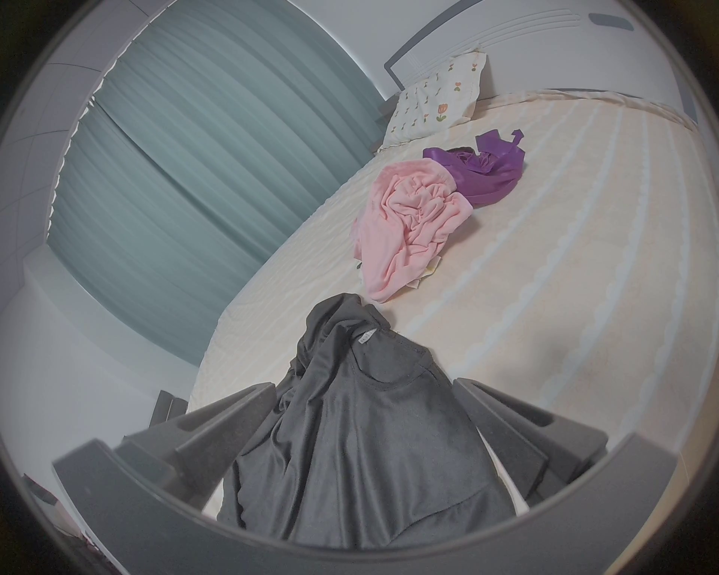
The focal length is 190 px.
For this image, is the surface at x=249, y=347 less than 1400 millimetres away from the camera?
Yes

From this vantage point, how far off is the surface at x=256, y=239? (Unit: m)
1.426

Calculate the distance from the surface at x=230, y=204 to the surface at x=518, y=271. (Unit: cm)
167.1

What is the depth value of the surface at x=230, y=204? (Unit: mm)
1230

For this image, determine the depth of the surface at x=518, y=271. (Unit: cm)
18.4

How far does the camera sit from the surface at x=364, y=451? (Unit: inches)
6.6

